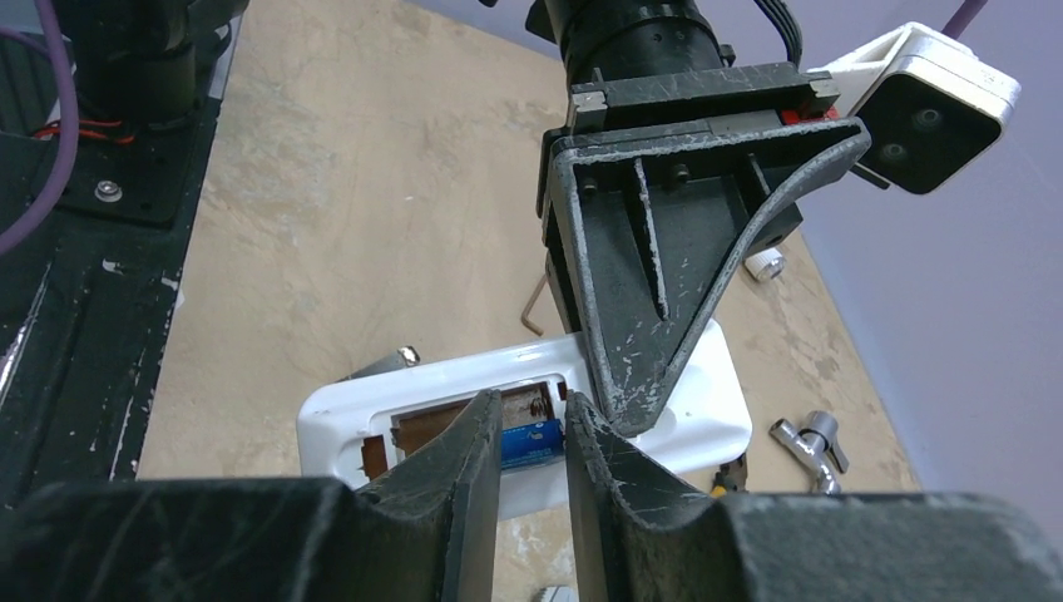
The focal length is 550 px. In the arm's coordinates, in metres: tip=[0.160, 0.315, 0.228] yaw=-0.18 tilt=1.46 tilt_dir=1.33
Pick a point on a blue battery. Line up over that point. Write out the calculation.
Blue battery: pixel (532, 444)
Where the gripper would land: (523, 414)
Gap right in the picture ≈ 0.002 m
Gap up in the picture ≈ -0.009 m
Picture right, in the arm's axes = (cos(yaw), sin(yaw)) = (cos(-0.18), sin(-0.18)) = (0.984, -0.179)
Picture up, in the arm's axes = (-sin(yaw), cos(yaw)) = (0.179, 0.984)
Move = gap right × picture right + gap up × picture up = 0.002 × (0.984, -0.179) + (-0.009) × (0.179, 0.984) = (0.000, -0.009) m
Target = tip + move = (0.160, 0.315) + (0.000, -0.009) = (0.160, 0.306) m
Distance to move = √(0.000² + (-0.009)²) = 0.009 m
Lined up to begin with (within 0.02 m)? 0.009 < 0.02, so yes
